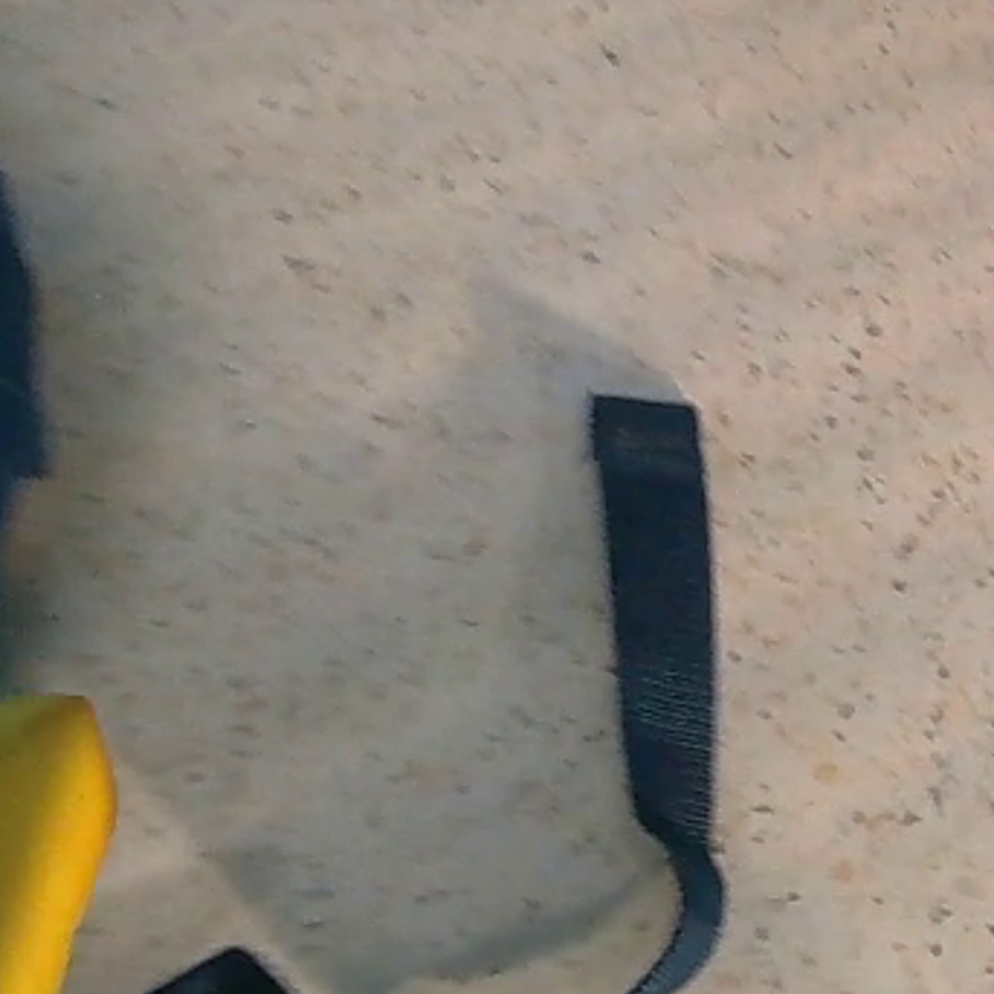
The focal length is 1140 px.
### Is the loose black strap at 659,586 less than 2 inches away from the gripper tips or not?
No.

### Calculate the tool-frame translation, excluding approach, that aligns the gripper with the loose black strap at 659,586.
Left by 0.1 inches and down by 2.9 inches.

